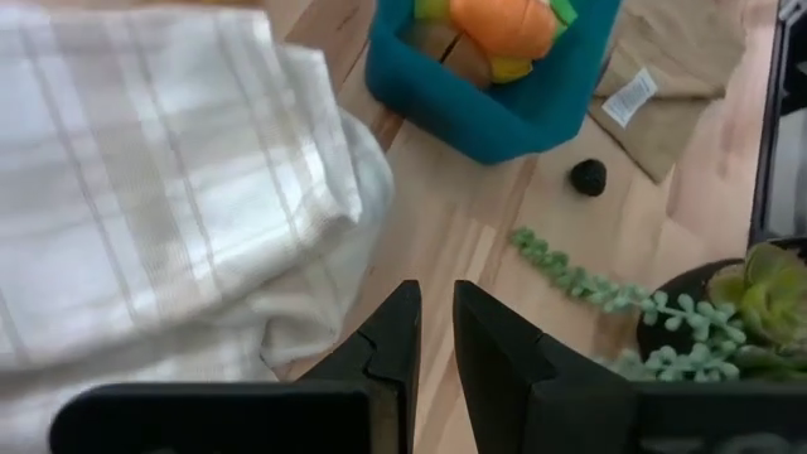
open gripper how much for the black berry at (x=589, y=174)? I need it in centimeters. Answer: Close to 2.5 centimeters.
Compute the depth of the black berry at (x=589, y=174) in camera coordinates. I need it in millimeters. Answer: I'd estimate 290 millimeters.
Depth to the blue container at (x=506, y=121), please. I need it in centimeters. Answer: About 21.5 centimeters from the camera.
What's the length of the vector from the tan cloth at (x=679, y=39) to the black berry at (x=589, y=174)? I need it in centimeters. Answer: I get 20.4 centimeters.
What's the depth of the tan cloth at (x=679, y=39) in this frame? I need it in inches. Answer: The tan cloth at (x=679, y=39) sits about 14.8 inches away.
